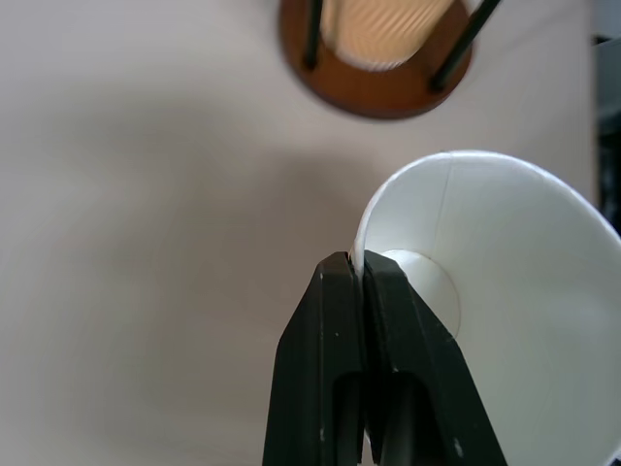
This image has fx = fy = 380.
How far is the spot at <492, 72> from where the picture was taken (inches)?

Around 8.4 in.

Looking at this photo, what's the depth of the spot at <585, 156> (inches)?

8.1 in.

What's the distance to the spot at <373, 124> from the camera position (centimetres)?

Its depth is about 20.5 cm.

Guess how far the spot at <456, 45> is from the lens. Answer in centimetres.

Roughly 17.6 cm.

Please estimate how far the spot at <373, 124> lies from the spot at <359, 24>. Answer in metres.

My estimate is 0.050 m.

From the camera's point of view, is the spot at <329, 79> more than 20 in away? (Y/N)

N.

